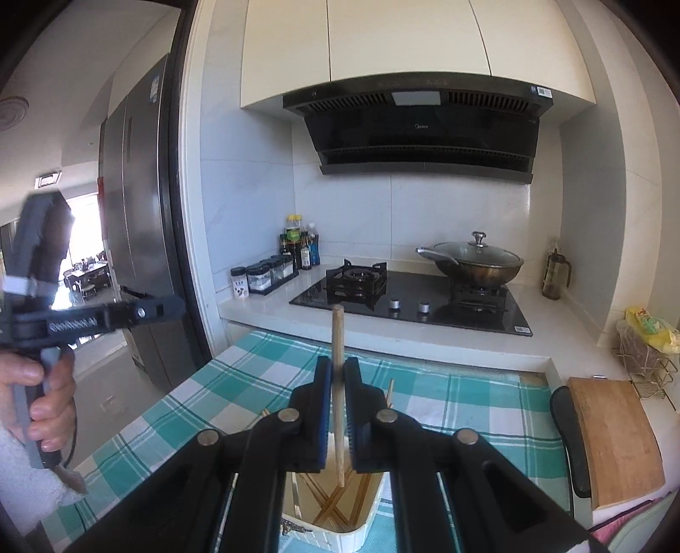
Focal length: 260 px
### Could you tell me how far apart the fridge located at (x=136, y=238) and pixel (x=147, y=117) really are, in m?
0.544 metres

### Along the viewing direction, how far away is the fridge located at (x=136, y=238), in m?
0.911 metres

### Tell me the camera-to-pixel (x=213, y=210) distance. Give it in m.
0.781 metres

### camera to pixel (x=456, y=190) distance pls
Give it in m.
0.941 metres

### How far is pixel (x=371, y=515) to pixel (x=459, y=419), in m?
0.317 metres

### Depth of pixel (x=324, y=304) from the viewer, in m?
0.817 metres

